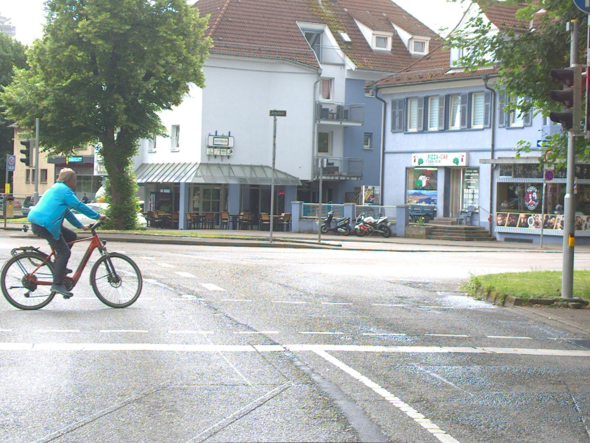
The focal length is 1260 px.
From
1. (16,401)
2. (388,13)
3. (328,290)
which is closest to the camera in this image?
(16,401)

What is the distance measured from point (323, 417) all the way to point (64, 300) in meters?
7.46

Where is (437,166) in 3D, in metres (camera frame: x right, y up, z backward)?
(6.75, 2.57, -59.69)

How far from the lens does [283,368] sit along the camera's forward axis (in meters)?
11.1

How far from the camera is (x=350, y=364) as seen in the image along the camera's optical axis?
11411 millimetres

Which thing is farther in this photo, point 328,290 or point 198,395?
point 328,290

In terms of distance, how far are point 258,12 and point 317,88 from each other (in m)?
5.45

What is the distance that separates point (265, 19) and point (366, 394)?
58.7 metres

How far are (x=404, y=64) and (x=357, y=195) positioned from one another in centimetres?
762

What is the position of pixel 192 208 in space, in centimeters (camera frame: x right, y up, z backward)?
(-531, 66, -6528)

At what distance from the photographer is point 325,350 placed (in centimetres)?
1241

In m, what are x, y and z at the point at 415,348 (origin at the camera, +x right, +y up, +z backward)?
(1.22, -1.28, -12.86)

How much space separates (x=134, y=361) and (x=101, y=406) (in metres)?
2.18

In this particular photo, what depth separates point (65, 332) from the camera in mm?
13425

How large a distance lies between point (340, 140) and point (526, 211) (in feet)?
47.3

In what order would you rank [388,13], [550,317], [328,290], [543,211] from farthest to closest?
[388,13], [543,211], [328,290], [550,317]

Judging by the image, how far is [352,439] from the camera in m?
7.99

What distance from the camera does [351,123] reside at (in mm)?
66364

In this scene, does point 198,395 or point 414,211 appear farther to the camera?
point 414,211

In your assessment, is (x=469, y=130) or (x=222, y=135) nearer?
(x=469, y=130)

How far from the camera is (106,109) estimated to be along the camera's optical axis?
44183 mm

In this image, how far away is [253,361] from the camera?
1156cm

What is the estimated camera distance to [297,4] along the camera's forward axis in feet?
228
